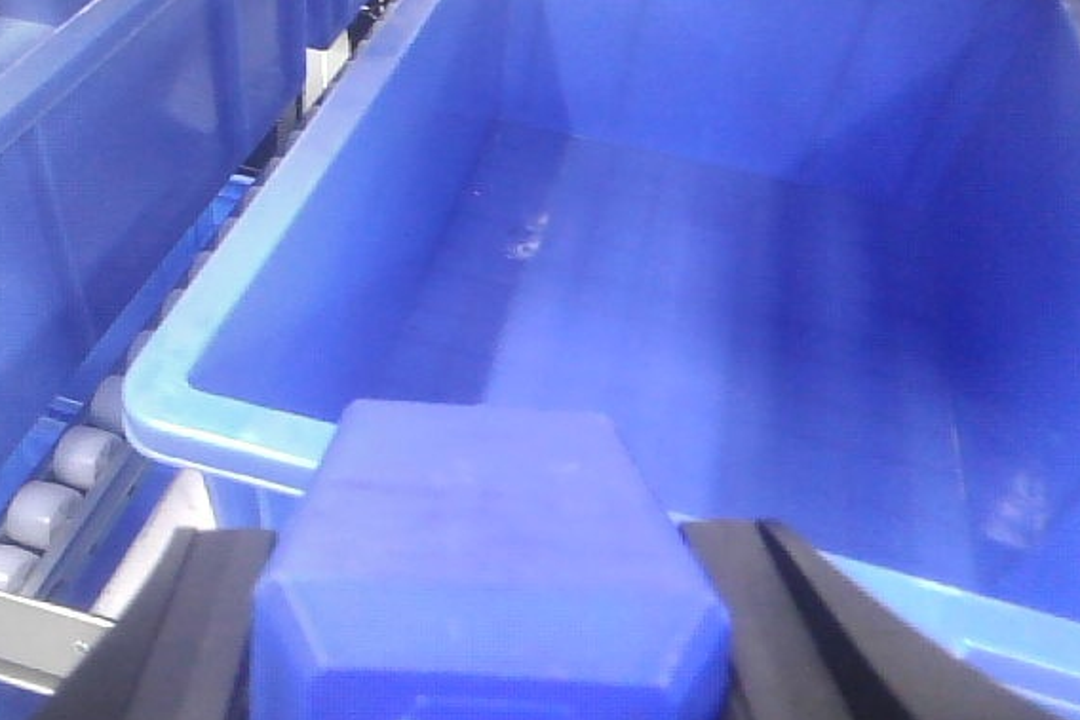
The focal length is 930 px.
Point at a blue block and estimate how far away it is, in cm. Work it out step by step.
Pixel: (491, 627)
Opposite edges: (255, 610), (721, 610)
Span in the image = 721 − 255 = 466 px
Physical span ≈ 3.9 cm
Depth = focal length × physical span / span in the image = 930 × 3.9 / 466 = 7.8 cm
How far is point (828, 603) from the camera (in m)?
0.089
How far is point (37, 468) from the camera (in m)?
0.456
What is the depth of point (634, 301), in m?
0.558
